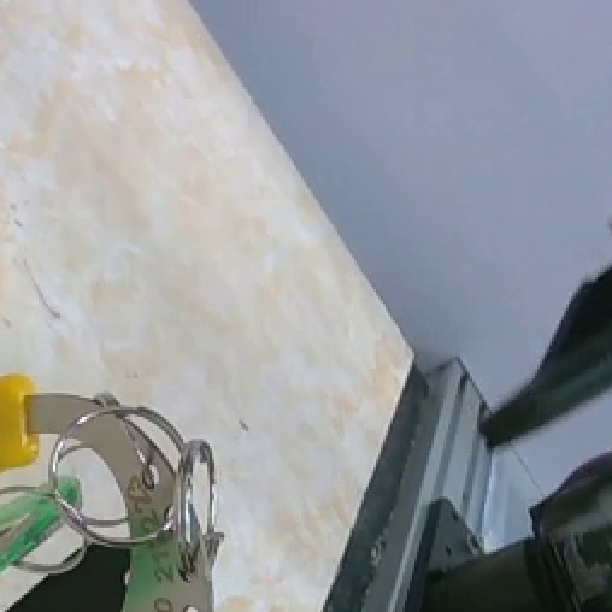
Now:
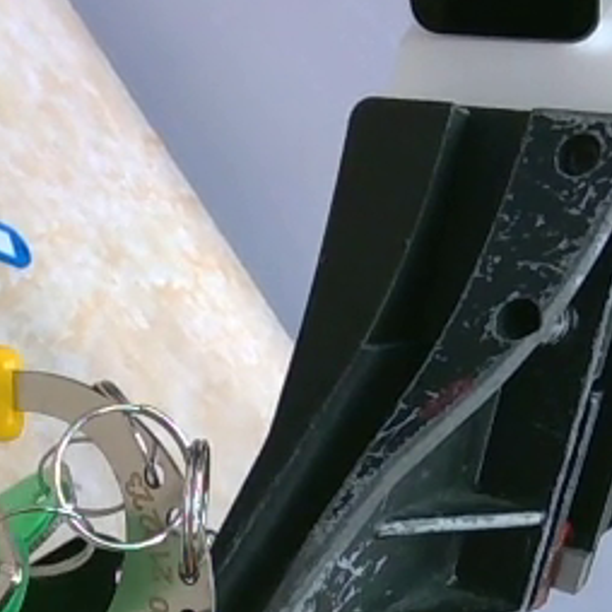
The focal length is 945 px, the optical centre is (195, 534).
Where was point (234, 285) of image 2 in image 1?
[205, 62]
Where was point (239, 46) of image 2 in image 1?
out of view
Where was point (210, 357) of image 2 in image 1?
[185, 151]
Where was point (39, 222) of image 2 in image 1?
out of view
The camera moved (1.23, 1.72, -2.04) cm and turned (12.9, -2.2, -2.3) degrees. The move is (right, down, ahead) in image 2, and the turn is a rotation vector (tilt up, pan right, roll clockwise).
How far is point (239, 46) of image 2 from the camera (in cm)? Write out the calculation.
Same point in image 1: out of view, so can't triangulate
Depth ≈ 72.6 cm
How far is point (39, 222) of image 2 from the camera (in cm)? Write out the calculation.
Same point in image 1: out of view, so can't triangulate
Depth ≈ 48.5 cm
